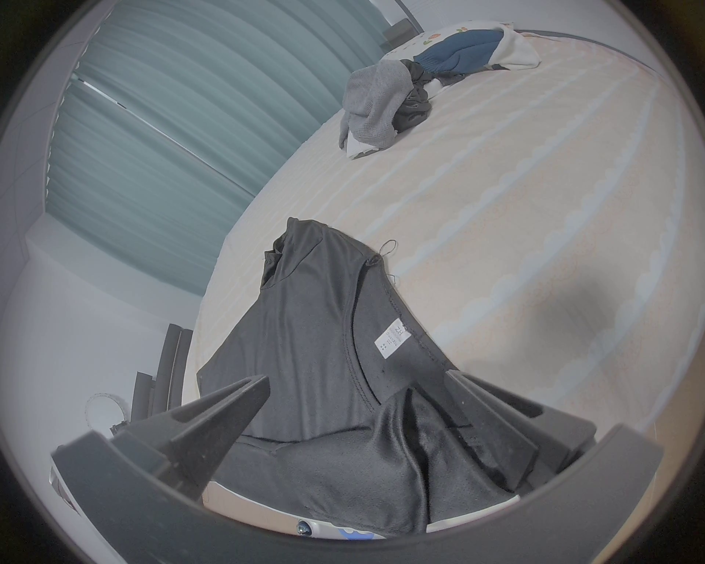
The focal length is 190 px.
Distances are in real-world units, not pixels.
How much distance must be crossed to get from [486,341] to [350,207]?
0.852 feet

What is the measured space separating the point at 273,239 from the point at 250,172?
4.122 ft

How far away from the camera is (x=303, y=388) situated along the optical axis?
195mm

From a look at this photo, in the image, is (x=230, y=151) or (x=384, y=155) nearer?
(x=384, y=155)

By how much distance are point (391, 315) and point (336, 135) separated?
2.312ft

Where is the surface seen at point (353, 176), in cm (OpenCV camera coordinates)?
(0.3, -20.0, 33.4)

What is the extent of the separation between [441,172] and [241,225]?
1.129 metres

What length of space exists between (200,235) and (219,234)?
0.211 meters

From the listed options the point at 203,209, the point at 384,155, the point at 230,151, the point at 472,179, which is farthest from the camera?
the point at 203,209

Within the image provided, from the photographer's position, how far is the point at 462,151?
193 millimetres

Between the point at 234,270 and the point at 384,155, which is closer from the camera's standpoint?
the point at 384,155

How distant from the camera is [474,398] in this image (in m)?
0.061

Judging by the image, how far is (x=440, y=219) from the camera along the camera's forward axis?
180 mm

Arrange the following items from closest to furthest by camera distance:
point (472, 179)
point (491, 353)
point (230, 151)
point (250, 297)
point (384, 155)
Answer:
point (491, 353), point (472, 179), point (384, 155), point (250, 297), point (230, 151)

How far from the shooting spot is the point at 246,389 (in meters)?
0.069

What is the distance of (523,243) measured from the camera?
4.69 inches

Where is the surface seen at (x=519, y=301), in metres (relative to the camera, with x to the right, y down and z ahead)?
(0.120, 0.014, 0.108)

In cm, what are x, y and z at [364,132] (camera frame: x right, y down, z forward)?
(2.2, -26.7, 28.5)

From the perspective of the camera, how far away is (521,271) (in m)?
0.114

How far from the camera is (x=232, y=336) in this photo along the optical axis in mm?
382

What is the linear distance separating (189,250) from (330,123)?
1.893 metres

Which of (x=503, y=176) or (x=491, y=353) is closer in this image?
(x=491, y=353)

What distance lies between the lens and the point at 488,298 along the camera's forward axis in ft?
0.409
